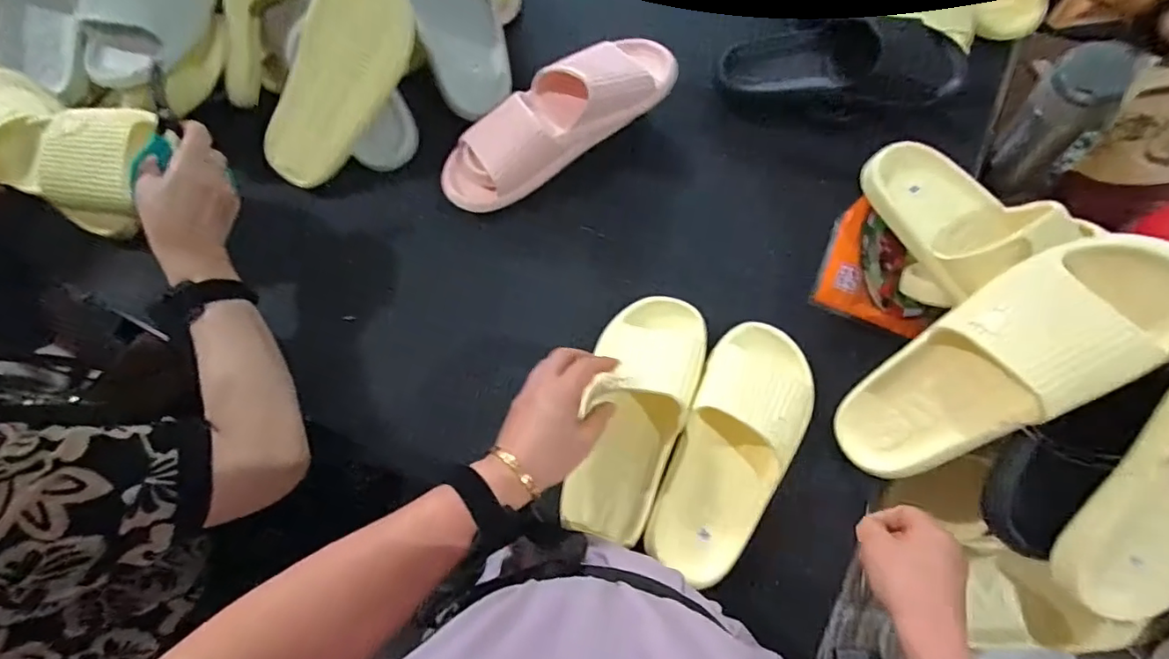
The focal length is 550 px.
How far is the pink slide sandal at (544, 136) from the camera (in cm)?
62.5
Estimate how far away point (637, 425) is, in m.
0.495
